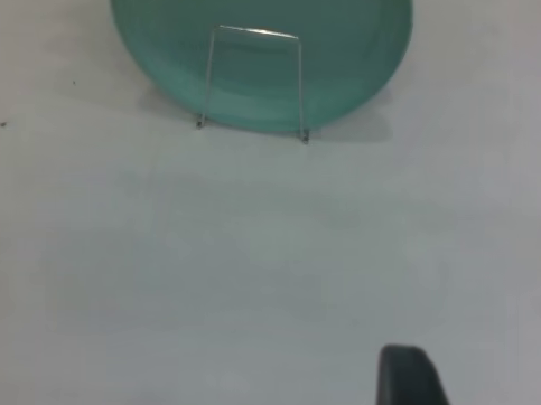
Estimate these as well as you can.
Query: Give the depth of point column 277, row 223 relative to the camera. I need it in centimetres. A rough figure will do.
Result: Estimated at 50 cm.
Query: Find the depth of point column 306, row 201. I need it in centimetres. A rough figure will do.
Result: Point column 306, row 201 sits about 51 cm away.
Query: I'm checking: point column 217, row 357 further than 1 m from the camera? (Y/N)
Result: N
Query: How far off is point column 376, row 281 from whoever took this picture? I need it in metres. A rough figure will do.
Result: I'd say 0.48 m.
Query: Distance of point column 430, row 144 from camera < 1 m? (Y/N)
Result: Y
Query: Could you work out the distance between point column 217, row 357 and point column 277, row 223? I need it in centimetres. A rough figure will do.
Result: Approximately 11 cm.
